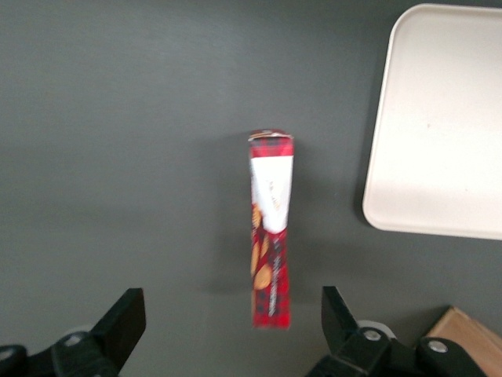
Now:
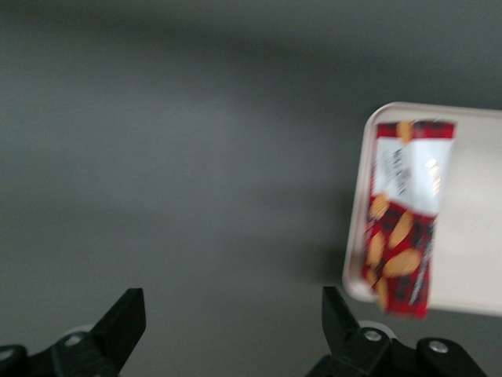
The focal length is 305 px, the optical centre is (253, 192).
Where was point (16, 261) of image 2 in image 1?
[4, 199]
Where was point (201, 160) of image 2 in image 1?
[208, 77]
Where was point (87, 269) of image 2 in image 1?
[85, 204]
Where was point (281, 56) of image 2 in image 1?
out of view
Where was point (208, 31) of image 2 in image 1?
out of view
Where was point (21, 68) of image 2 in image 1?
out of view
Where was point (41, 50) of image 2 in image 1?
out of view
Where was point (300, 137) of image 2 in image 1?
[319, 49]
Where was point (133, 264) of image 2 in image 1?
[135, 198]
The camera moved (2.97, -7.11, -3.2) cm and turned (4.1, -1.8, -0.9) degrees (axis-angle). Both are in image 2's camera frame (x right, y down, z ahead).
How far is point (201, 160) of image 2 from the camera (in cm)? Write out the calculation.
Match in image 1: (208, 77)
Lens distortion: small
Without the rotation = (208, 77) rotated by (-4.1, 1.8, 0.9) degrees = (220, 101)
Shift in y = 101 − 160 = -59 px
Pixels from centre = 101 − 192 = -91 px
Depth = (focal length × move down − pixels from centre × move ahead) / shift = (305 × (-7.11) − (-91) × (-3.2)) / (-59) = (-2168.55 − 291.2) / (-59) = -2459.75 / (-59) = 41.7 cm
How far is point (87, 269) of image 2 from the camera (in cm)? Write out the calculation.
Match in image 1: (85, 204)
Lens distortion: small
Without the rotation = (85, 204) rotated by (-4.1, 1.8, 0.9) degrees = (96, 223)
Shift in y = 223 − 269 = -46 px
Pixels from centre = 223 − 192 = 31 px
Depth = (focal length × move down − pixels from centre × move ahead) / shift = (305 × (-7.11) − 31 × (-3.2)) / (-46) = (-2168.55 − (-99.2)) / (-46) = -2069.35 / (-46) = 45.0 cm
